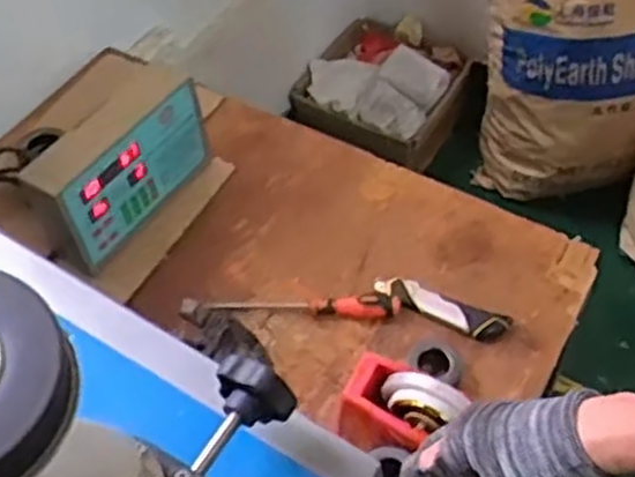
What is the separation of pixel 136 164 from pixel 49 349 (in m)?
0.55

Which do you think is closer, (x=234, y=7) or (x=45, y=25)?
(x=45, y=25)

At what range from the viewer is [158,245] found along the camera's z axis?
108.2 centimetres

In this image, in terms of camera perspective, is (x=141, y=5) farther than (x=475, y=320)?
Yes

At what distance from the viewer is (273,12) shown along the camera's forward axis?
174.4 centimetres

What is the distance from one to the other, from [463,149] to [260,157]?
0.87 m

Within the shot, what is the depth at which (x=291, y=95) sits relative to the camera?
1873 millimetres

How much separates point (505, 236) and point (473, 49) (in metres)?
0.98

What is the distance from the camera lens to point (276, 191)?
112.1cm

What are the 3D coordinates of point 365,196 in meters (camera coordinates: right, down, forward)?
(0.062, -0.053, 1.097)

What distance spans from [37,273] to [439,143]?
1.25 m

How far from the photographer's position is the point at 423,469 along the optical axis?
1.721 feet

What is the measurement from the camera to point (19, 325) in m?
0.50

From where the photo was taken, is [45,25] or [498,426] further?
[45,25]

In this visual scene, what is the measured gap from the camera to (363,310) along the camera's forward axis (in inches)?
38.47

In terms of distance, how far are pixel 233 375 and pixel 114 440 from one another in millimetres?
111

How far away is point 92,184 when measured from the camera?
0.98 meters

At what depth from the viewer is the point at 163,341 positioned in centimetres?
74.0

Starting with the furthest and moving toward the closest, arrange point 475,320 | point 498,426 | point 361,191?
1. point 361,191
2. point 475,320
3. point 498,426

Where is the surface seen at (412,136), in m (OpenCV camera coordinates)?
(0.200, -0.214, 1.787)

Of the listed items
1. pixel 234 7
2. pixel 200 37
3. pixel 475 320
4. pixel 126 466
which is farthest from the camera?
pixel 234 7

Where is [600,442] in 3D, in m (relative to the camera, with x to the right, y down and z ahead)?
(0.152, 0.110, 0.452)

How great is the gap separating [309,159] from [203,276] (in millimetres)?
215
